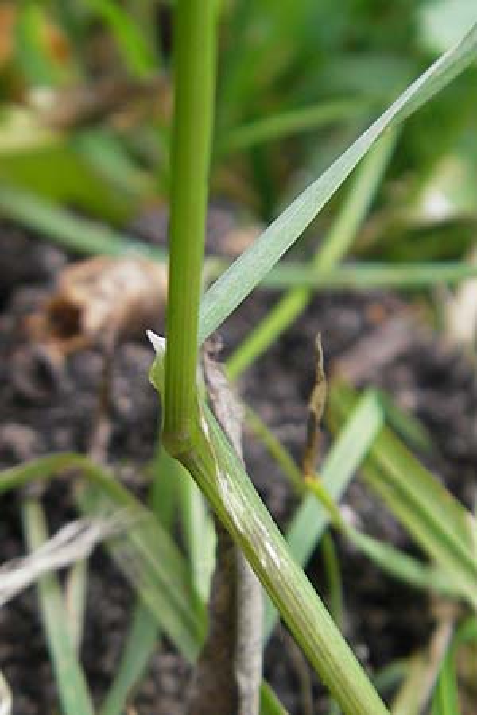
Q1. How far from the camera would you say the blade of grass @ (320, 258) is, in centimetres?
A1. around 13.5 cm

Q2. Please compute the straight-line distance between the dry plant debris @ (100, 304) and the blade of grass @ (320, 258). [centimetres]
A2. around 1.8 cm

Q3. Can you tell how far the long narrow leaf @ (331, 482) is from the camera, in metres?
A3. around 0.114 m

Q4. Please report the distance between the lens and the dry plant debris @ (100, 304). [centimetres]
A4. around 12.8 cm

